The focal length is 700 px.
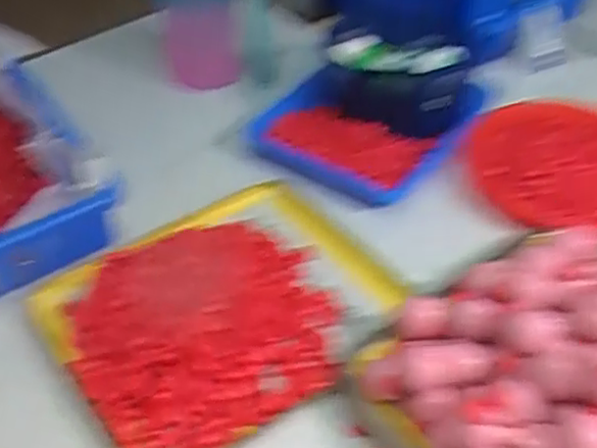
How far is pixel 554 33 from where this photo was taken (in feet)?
2.649

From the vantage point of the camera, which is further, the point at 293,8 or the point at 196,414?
the point at 293,8

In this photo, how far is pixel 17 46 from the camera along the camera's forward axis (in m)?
0.731

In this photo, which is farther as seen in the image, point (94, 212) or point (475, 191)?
point (475, 191)

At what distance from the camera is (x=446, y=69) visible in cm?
64.6

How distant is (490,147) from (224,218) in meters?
0.255

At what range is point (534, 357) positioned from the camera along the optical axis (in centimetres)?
44.9

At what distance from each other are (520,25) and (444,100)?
18.3cm

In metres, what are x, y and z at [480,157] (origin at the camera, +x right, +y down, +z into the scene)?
(0.163, -0.060, 0.657)

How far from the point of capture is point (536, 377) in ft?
1.426

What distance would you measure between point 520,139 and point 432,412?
0.327 m

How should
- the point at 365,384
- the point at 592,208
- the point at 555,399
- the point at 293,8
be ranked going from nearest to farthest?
the point at 555,399, the point at 365,384, the point at 592,208, the point at 293,8

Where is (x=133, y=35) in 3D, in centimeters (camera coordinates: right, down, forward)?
(-21.4, -24.3, 89.8)

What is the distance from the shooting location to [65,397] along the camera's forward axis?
483mm

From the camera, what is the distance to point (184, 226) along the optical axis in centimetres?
60.5

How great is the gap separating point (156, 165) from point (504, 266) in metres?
0.500

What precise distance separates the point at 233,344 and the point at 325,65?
33.0cm

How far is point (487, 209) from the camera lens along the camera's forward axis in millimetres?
623

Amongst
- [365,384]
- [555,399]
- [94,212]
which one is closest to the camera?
[555,399]

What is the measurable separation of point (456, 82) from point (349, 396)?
1.056 feet

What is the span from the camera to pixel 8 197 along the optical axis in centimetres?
61.9

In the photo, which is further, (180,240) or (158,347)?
(180,240)

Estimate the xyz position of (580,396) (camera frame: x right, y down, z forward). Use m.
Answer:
(0.161, 0.100, 0.416)
